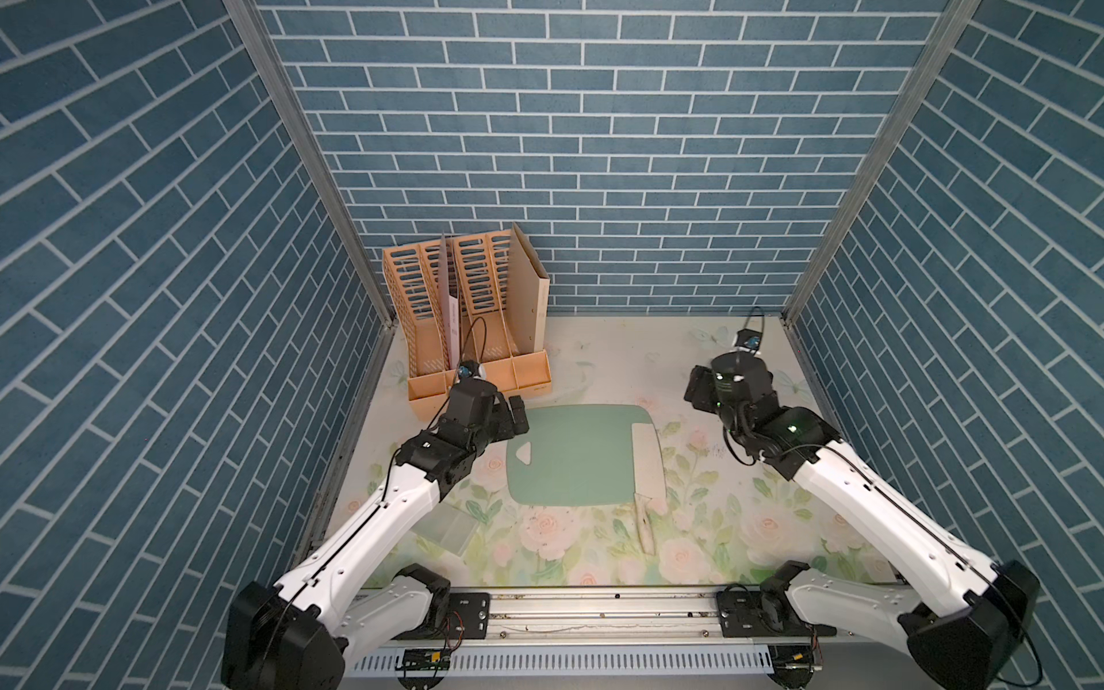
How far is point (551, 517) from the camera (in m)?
0.867
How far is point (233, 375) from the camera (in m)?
0.701
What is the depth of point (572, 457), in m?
0.946
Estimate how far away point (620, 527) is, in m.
0.854
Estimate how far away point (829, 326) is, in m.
1.101
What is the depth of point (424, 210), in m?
1.016
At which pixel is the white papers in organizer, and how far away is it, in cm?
(450, 305), 86.1 cm
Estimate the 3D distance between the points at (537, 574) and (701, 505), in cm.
36.0
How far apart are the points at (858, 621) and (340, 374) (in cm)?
109.8
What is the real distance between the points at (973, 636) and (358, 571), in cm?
58.8
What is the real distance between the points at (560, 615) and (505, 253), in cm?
82.5
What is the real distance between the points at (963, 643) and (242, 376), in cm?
100.7
